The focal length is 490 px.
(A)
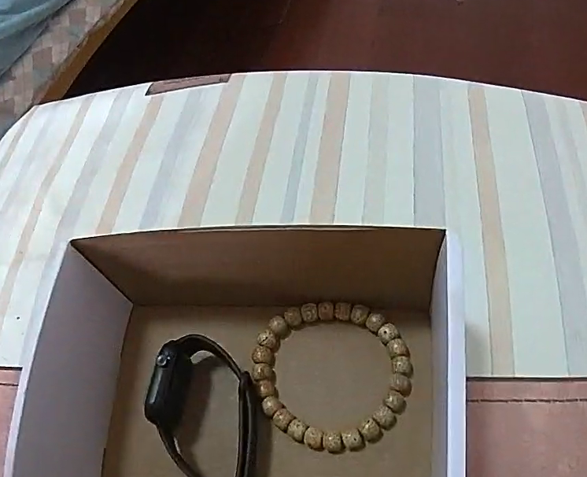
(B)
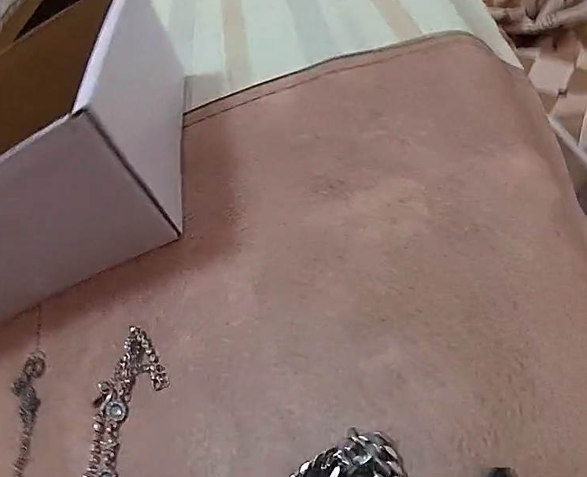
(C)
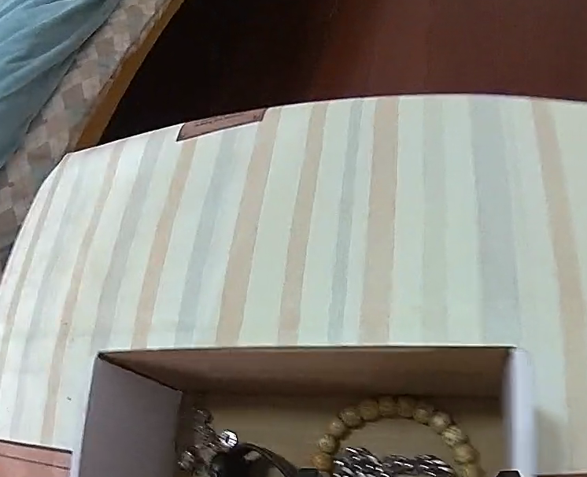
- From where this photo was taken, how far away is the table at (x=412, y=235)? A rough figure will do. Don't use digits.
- twenty-five centimetres
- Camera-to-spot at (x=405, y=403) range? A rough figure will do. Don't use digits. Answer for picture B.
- thirteen centimetres
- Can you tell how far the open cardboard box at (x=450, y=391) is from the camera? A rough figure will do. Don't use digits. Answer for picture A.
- fourteen centimetres
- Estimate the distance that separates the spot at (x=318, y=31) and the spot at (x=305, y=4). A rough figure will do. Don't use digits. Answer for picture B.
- four centimetres
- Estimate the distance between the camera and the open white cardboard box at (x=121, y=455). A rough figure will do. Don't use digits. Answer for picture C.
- twenty centimetres
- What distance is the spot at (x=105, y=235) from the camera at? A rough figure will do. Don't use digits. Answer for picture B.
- seventeen centimetres
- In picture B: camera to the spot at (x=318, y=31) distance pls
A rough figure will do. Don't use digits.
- twenty-five centimetres
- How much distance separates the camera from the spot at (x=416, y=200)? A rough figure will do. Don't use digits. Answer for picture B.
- seventeen centimetres
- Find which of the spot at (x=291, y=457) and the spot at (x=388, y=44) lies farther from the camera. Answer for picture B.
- the spot at (x=388, y=44)
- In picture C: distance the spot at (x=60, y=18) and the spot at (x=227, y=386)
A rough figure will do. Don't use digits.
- fifty-two centimetres
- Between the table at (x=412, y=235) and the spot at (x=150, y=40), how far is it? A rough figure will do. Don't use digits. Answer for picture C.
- sixty-four centimetres
